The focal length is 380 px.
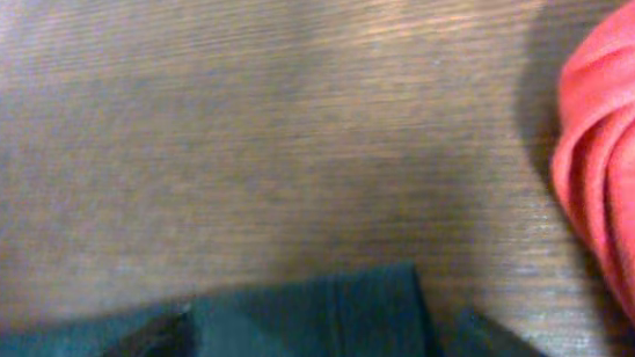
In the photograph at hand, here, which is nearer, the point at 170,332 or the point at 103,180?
the point at 170,332

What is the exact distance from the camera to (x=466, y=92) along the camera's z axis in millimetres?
117

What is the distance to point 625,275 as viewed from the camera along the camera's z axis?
0.283 feet

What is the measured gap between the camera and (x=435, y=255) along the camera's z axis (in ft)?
0.354

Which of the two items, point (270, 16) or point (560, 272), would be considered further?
point (270, 16)

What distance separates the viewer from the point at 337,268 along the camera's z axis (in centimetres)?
11.2

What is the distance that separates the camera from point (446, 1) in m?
0.125

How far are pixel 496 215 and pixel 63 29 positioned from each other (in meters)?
0.179

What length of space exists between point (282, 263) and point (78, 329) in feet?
0.242

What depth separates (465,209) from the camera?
4.29 inches

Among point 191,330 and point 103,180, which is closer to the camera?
point 191,330

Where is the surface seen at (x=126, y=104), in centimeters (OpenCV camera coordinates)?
(-7.1, -2.7, 14.1)

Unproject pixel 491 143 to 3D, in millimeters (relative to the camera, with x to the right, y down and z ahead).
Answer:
(52, -11, 112)

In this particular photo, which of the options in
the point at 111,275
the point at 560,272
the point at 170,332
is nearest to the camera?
the point at 170,332

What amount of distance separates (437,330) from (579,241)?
46 mm

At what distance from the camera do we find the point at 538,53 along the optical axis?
0.115 m

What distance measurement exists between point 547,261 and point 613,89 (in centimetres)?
4.6

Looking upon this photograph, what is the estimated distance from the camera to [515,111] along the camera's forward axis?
112 mm

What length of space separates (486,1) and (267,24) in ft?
0.244

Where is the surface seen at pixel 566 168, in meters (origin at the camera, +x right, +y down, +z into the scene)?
(0.063, -0.003, 0.095)

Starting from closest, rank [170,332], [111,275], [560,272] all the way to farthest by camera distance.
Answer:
[170,332], [560,272], [111,275]

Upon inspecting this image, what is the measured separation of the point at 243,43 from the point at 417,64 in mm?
62

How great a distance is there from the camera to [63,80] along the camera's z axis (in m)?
0.150
